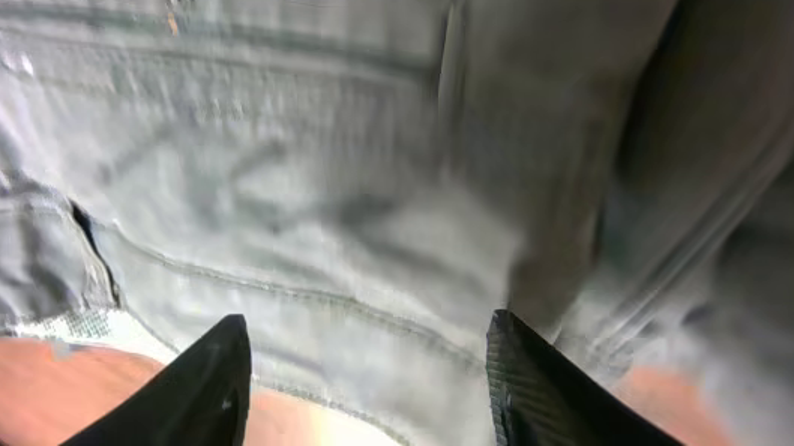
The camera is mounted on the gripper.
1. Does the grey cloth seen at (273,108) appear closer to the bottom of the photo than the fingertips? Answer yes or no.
no
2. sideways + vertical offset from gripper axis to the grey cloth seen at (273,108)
left: 27 millimetres, up: 28 millimetres
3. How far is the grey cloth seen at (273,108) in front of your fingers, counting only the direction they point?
roughly 68 millimetres
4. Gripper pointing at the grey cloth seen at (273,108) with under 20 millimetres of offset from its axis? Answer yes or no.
no
